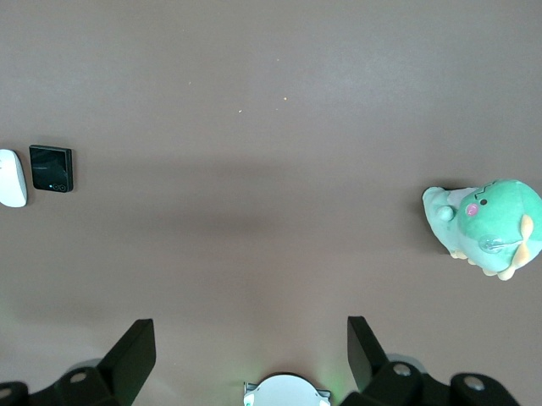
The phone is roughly 7.8 cm across.
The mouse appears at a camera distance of 61.2 cm.
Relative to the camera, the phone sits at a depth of 60.6 cm.
